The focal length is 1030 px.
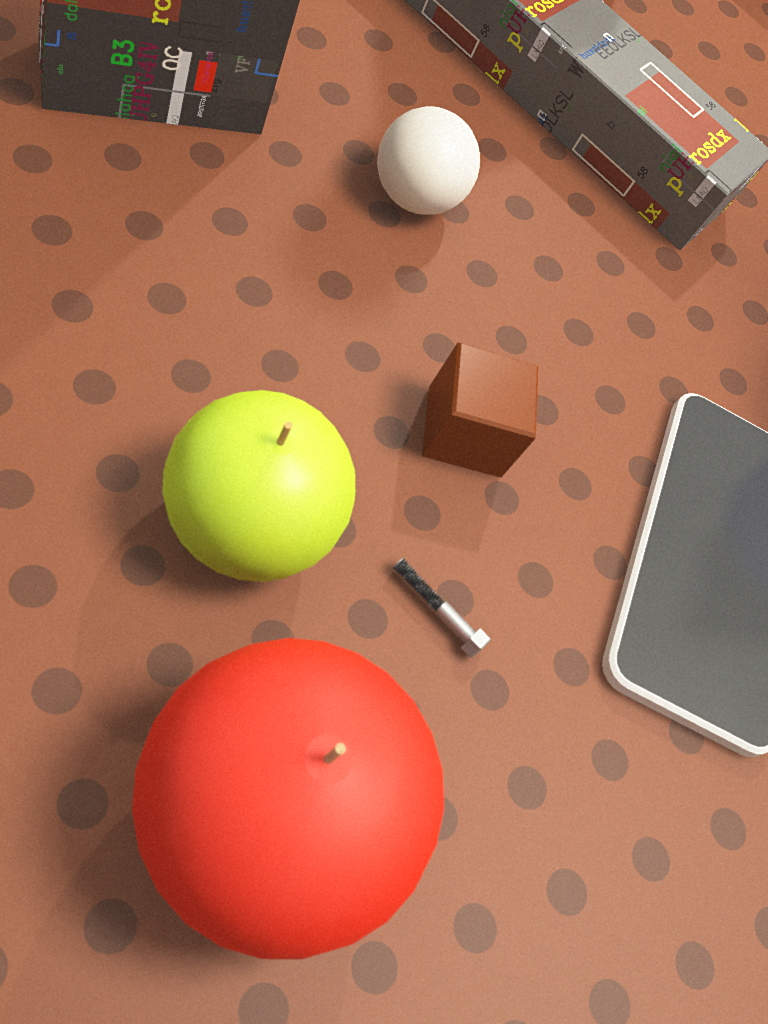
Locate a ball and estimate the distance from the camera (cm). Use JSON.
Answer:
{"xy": [428, 160], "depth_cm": 41.0}

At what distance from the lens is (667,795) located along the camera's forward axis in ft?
1.174

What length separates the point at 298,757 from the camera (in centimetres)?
24.4

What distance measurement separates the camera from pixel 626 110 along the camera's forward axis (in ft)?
1.528

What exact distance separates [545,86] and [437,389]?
190 millimetres

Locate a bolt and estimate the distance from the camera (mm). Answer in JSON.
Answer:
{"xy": [444, 611], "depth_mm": 354}

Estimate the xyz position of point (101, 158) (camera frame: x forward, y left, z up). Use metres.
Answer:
(0.404, 0.111, 0.139)

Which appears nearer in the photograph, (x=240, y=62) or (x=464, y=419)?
(x=464, y=419)

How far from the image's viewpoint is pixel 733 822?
14.23 inches

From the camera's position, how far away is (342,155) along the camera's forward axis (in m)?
0.447

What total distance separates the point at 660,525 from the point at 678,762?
91 millimetres

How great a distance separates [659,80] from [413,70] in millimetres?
115

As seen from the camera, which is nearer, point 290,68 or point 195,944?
point 195,944

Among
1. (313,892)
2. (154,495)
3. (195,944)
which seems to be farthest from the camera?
(154,495)

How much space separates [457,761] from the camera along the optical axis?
339mm

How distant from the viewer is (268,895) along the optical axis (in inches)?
9.43

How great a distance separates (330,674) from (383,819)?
0.038 meters

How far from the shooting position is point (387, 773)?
0.251 meters

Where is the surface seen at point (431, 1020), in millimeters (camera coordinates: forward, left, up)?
(300, -14, -148)
